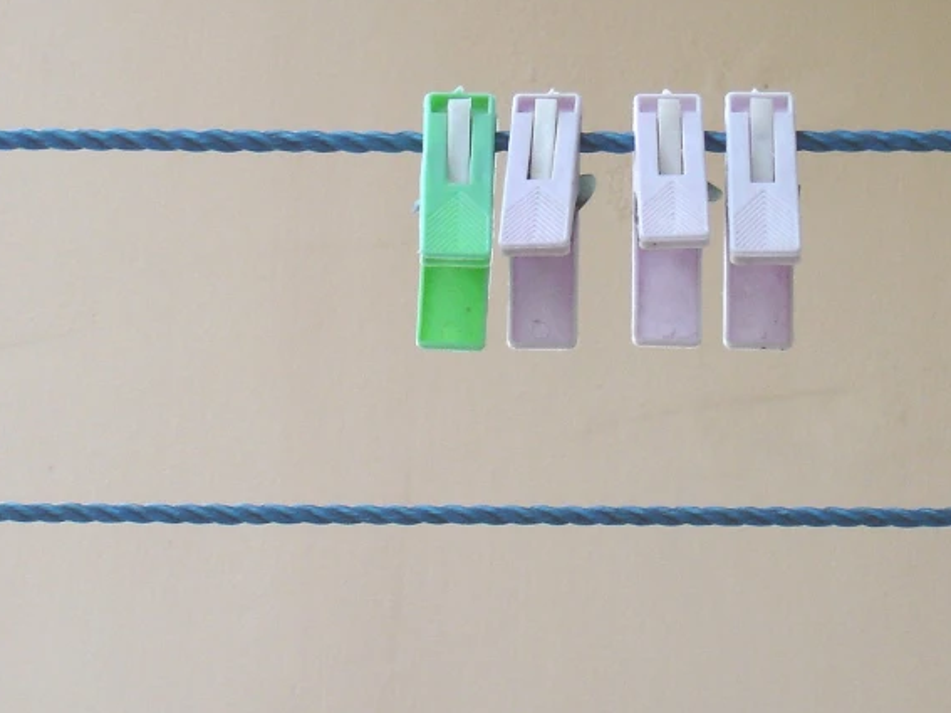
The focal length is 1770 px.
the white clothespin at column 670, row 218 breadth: 16 mm.
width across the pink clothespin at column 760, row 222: 16 mm.
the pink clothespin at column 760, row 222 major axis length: 56 mm.
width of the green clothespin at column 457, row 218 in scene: 15 mm.
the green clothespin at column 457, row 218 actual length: 56 mm.
